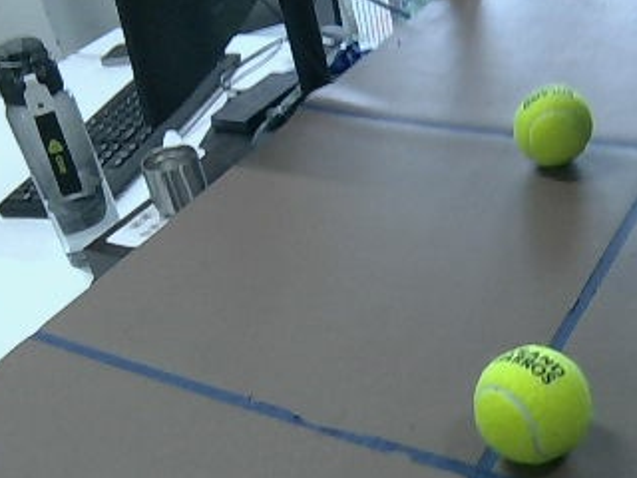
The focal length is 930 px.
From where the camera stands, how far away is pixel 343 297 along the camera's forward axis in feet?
2.357

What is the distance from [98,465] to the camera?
2.008ft

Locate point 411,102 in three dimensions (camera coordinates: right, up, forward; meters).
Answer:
(0.098, 0.143, 0.986)

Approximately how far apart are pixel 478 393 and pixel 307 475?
0.397ft

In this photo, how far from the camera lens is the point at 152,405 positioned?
65.4cm

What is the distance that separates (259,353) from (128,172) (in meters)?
0.512

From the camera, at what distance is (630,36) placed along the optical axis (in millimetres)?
1016

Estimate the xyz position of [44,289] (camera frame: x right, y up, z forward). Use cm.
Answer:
(-28.9, -5.5, 100.4)

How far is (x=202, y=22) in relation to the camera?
104.5cm

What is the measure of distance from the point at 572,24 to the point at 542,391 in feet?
2.234

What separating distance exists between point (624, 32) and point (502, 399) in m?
0.654

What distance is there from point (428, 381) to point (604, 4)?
671 millimetres

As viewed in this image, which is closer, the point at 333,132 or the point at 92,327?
the point at 92,327

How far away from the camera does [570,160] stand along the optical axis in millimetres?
804

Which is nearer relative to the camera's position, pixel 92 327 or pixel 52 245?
pixel 92 327

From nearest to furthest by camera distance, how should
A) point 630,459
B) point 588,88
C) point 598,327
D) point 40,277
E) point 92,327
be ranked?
point 630,459
point 598,327
point 92,327
point 588,88
point 40,277

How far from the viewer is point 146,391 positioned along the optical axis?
669 millimetres

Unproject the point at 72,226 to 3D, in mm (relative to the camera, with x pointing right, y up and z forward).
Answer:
(-255, 12, 991)

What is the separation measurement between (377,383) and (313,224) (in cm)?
22.9

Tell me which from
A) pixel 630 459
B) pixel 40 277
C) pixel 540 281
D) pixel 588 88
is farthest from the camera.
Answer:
pixel 40 277

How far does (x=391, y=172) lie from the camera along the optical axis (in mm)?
872

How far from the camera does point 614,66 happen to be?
3.160 feet
